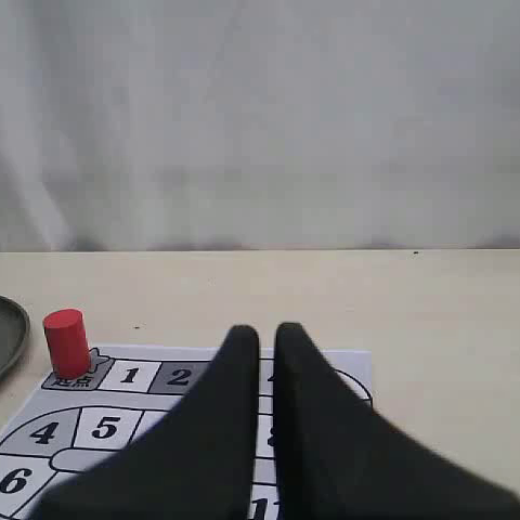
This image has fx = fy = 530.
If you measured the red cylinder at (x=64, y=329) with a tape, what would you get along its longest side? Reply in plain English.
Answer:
64 millimeters end to end.
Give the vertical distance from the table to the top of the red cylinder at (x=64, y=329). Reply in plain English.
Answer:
It reaches 56 millimeters.
